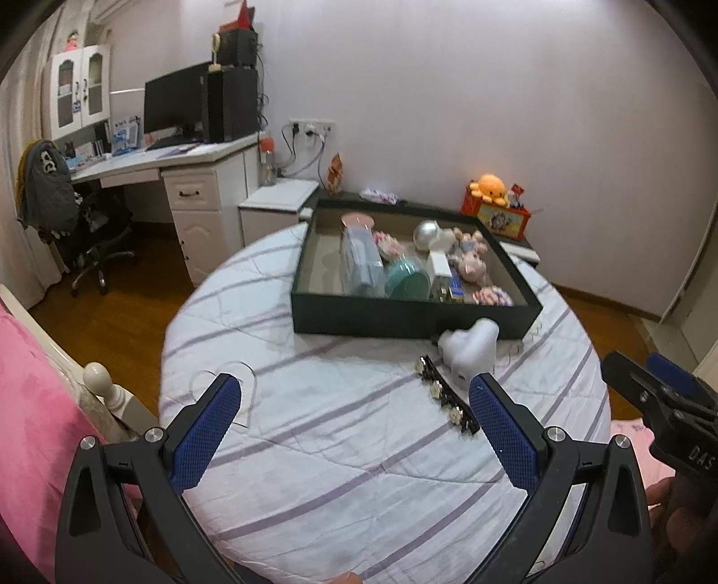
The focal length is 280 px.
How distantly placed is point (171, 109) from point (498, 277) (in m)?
1.74

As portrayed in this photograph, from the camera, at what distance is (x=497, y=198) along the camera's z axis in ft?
3.73

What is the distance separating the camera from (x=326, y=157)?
1341 mm

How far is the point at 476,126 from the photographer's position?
1.11 m

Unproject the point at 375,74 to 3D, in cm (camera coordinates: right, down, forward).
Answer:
(11.5, -107.5, 102.7)

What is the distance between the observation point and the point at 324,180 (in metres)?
1.43

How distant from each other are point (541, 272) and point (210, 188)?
1.98m

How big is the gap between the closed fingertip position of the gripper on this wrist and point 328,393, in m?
0.11

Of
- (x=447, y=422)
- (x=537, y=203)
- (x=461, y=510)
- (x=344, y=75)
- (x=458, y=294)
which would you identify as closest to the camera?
(x=461, y=510)

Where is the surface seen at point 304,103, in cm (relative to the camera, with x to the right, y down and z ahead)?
(-24.8, -98.8, 115.9)

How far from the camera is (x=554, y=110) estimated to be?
91.9 cm

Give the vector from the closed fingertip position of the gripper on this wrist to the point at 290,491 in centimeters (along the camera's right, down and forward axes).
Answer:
(-4.5, 10.8, 3.0)

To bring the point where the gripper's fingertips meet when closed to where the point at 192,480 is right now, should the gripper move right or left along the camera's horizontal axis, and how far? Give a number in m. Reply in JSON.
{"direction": "left", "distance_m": 0.049}

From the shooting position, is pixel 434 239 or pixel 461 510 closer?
pixel 461 510

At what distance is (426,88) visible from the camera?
40.76 inches

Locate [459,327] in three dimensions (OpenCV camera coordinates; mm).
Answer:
(113, 34, 275)

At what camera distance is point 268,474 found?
169 millimetres

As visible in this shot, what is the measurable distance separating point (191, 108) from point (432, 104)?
126.5 centimetres

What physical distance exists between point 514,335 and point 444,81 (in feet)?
4.34

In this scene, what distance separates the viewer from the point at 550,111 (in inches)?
36.70

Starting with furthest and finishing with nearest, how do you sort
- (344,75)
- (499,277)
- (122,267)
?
(122,267)
(344,75)
(499,277)

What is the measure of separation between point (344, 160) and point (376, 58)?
1.957 ft

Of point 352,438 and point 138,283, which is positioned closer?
point 352,438

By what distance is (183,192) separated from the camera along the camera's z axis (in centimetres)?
97.4

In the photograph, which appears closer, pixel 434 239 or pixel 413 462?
pixel 413 462

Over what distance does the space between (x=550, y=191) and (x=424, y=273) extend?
1.55 meters

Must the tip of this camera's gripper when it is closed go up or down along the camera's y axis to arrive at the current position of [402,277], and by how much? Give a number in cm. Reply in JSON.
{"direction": "up", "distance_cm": 5.2}
